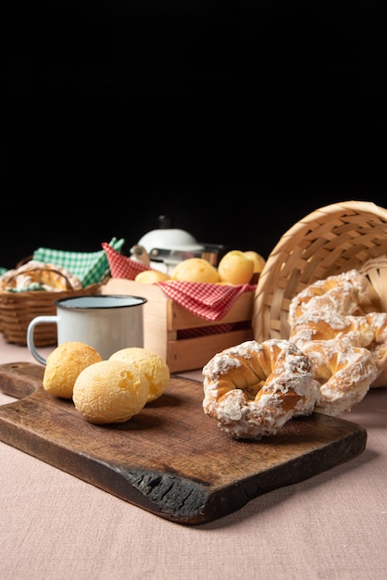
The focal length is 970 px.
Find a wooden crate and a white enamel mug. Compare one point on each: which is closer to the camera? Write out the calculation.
Wooden crate: pixel (179, 321), depth ≈ 107.2 cm
White enamel mug: pixel (94, 322), depth ≈ 96.6 cm
Depths: 96.6 < 107.2
Closer: white enamel mug
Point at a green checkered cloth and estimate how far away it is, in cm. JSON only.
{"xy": [80, 262], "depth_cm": 130.8}
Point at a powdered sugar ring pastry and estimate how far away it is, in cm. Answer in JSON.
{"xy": [258, 387], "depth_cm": 85.0}
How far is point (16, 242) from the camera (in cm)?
173.4
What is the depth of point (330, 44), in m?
1.356
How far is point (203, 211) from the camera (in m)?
1.628
